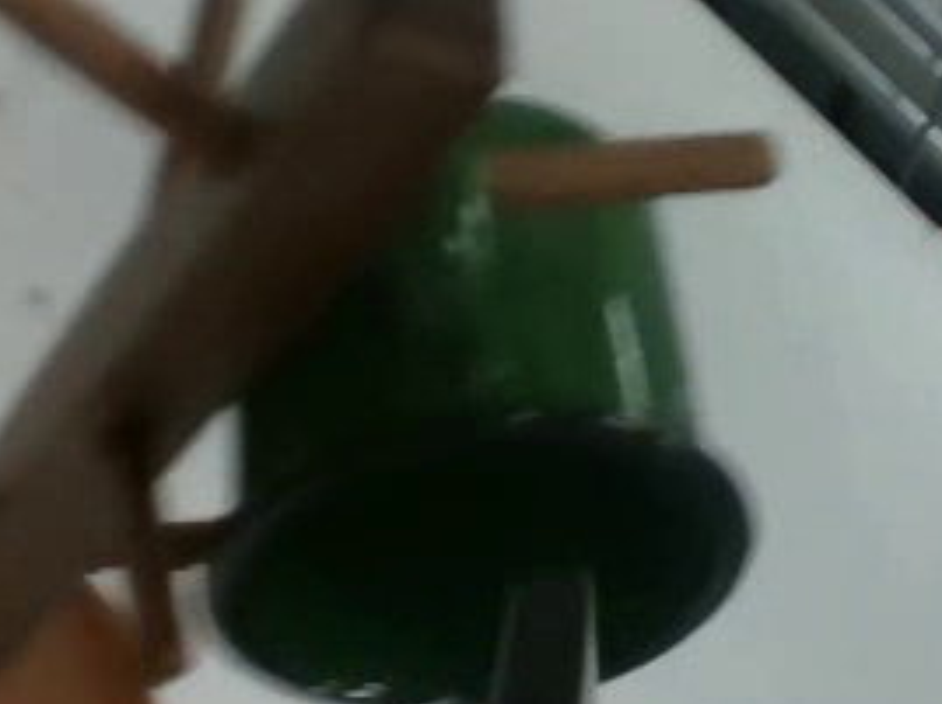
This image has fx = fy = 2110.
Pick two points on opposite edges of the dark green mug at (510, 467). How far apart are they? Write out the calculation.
Physical size ≈ 9.4 cm
Opposite edges: (317, 695), (664, 286)
Size in pixels = √((664 - 317)² + (695 - 286)²) = 536 px
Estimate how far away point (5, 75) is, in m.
0.636
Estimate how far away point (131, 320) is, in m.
0.341
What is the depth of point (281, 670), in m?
0.363
